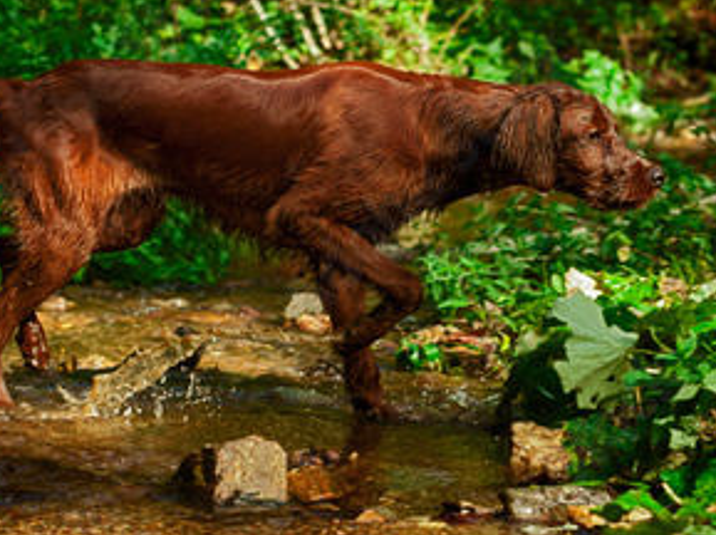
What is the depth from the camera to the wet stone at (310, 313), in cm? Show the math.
Edge pixels: (282, 318), (330, 318)
True size across the line of sight ≈ 19.4 cm
Size in pixels = 330 - 282 = 48 px
Focal length ≈ 1310 px
Depth = focal length × true size / size in pixels = 1310 × 19.4 / 48 = 529.5 cm
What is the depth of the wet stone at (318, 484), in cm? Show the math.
Edge pixels: (287, 486), (341, 487)
True size across the line of sight ≈ 13.5 cm
Size in pixels = √((341 - 287)² + (487 - 486)²) = 54 px
Depth = focal length × true size / size in pixels = 1310 × 13.5 / 54 = 327.5 cm
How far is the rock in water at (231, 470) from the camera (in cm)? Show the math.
Edge pixels: (175, 473), (287, 470)
True size across the line of sight ≈ 27.2 cm
Size in pixels = √((287 - 175)² + (473 - 470)²) = 112 px
Depth = focal length × true size / size in pixels = 1310 × 27.2 / 112 = 318.1 cm
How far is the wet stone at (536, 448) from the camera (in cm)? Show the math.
Edge pixels: (509, 458), (571, 458)
True size across the line of sight ≈ 15.8 cm
Size in pixels = 571 - 509 = 62 px
Depth = focal length × true size / size in pixels = 1310 × 15.8 / 62 = 333.8 cm
